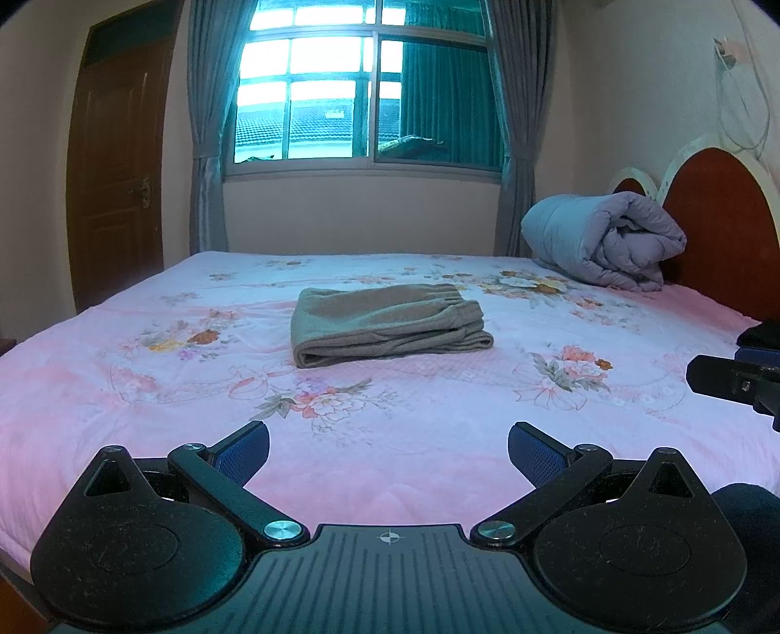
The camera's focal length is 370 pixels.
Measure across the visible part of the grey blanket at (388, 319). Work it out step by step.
True size ≈ 29.5 cm
Edges: (290, 330), (480, 309)
Size in the image = √((480 − 290)² + (330 − 309)²) = 191 px
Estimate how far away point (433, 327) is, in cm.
52.3
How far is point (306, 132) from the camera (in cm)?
180.7
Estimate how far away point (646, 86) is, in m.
1.065
